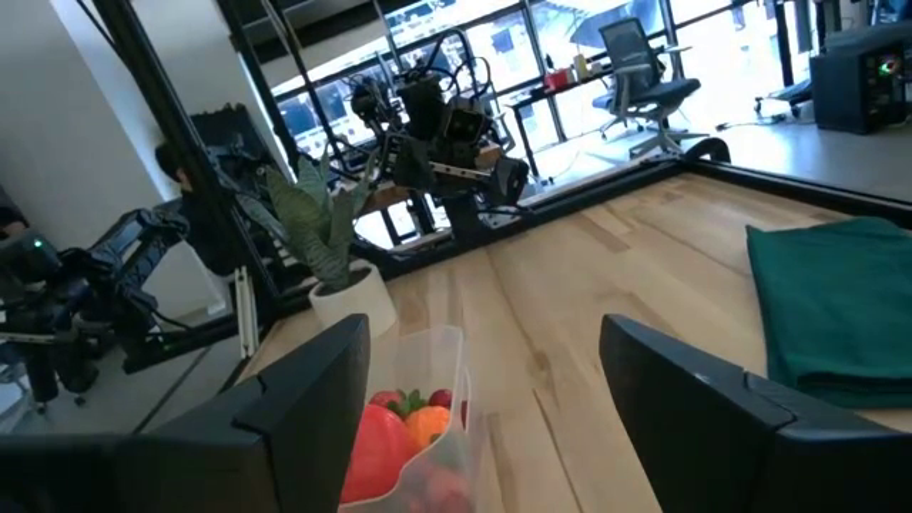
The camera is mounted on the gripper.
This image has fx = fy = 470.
- the dark green cloth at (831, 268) distance from viewpoint: 379 millimetres
- the dark green cloth offset from gripper (L/R): 299 millimetres to the right
